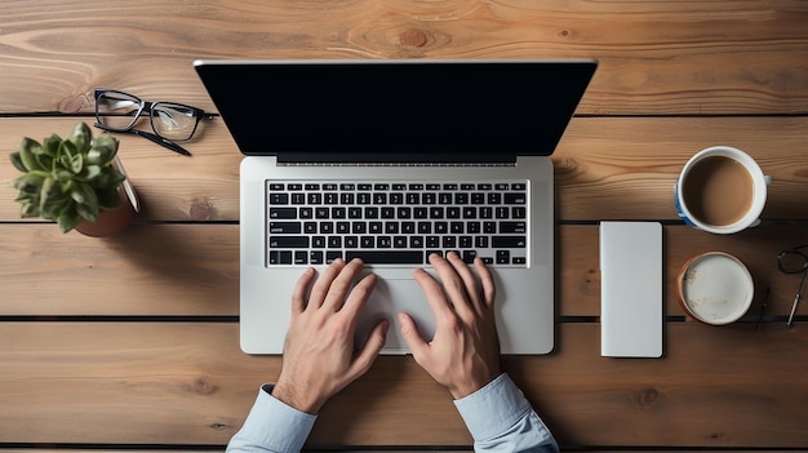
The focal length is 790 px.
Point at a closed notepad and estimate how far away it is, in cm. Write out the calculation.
Location: (630, 289)
Endpoints: (630, 222), (631, 356)
Apparent span = √((631 − 630)² + (356 − 222)²) = 134 px
Physical span ≈ 14.6 cm
Distance = focal length × physical span ÷ apparent span = 790 × 14.6 ÷ 134 = 86.1 cm
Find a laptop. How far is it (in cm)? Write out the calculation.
Location: (395, 183)
Endpoints: (240, 180), (550, 183)
Apparent span = √((550 − 240)² + (183 − 180)²) = 310 px
Physical span ≈ 33.1 cm
Distance = focal length × physical span ÷ apparent span = 790 × 33.1 ÷ 310 = 84.4 cm
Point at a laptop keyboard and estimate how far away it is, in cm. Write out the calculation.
Location: (395, 222)
Endpoints: (269, 222), (527, 222)
Apparent span = 527 − 269 = 258 px
Physical span ≈ 27.6 cm
Distance = focal length × physical span ÷ apparent span = 790 × 27.6 ÷ 258 = 84.5 cm
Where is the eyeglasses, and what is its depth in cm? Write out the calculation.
Location: (159, 116)
Endpoints: (96, 105), (195, 129)
Apparent span = √((195 − 96)² + (129 − 105)²) = 102 px
Physical span ≈ 11.3 cm
Distance = focal length × physical span ÷ apparent span = 790 × 11.3 ÷ 102 = 87.5 cm
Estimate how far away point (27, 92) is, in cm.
88.0
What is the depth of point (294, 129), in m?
0.794
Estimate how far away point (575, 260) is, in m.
0.869
